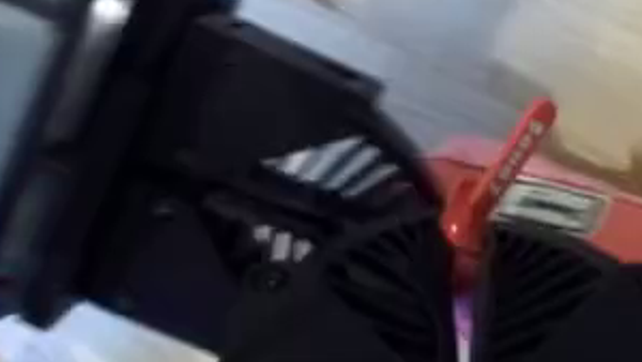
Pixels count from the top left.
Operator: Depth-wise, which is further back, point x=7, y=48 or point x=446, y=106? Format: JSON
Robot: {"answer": "point x=446, y=106"}
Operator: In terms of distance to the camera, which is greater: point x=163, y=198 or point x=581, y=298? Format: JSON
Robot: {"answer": "point x=163, y=198"}
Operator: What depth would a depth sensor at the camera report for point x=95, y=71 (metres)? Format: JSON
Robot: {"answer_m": 0.200}
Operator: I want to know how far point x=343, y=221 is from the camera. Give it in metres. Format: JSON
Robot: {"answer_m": 0.214}
